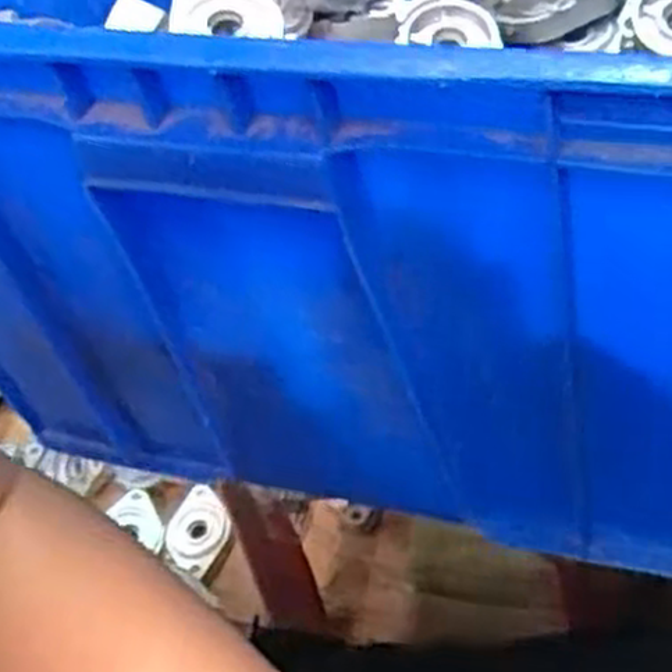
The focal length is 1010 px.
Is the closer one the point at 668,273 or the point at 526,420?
the point at 668,273

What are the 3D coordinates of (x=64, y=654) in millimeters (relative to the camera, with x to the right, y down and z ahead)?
(-86, 101, 351)

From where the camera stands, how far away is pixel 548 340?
383 millimetres

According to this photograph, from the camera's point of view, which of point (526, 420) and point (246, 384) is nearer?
point (526, 420)

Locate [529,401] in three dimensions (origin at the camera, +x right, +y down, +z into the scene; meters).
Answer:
(0.080, 0.026, 0.414)

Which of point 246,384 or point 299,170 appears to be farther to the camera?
point 246,384

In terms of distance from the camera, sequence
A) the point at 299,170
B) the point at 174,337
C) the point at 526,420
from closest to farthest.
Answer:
1. the point at 299,170
2. the point at 526,420
3. the point at 174,337

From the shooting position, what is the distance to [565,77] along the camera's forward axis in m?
0.270

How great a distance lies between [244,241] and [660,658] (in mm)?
355

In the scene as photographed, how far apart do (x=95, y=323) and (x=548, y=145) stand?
0.258m

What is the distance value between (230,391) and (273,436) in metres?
0.035

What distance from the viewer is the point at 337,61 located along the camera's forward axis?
0.296 metres

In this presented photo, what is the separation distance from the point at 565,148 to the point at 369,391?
190 mm

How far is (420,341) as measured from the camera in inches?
16.17

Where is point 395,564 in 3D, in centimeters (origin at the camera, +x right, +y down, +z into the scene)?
(6.0, 21.5, 99.9)

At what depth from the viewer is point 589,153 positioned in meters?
0.300

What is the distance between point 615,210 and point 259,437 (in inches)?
9.85

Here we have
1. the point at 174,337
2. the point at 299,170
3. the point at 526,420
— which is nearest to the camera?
the point at 299,170

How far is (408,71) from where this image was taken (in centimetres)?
28.9

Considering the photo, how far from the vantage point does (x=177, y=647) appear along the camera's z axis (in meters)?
0.349

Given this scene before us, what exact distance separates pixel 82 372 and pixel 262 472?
10.4 centimetres

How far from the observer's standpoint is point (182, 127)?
343 millimetres

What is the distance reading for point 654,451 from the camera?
0.406 m
